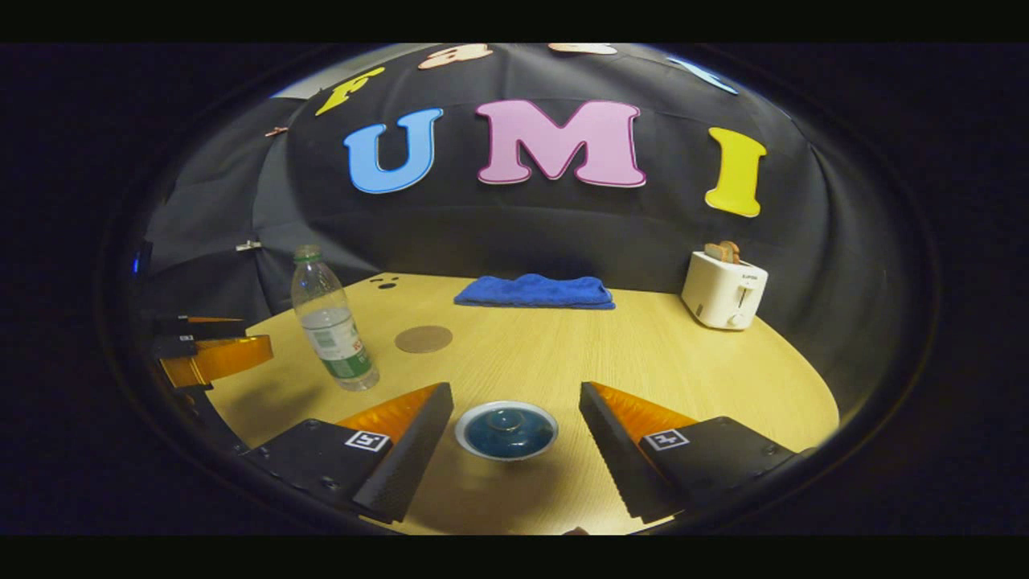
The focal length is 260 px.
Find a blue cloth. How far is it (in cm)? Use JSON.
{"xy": [534, 291], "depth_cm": 58.8}
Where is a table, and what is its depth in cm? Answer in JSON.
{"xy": [563, 355], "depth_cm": 37.6}
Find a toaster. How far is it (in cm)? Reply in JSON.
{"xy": [724, 287], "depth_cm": 36.9}
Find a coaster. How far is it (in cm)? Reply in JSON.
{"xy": [424, 338], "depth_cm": 43.0}
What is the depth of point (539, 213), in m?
0.581
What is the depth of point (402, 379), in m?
0.319
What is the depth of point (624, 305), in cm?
54.2
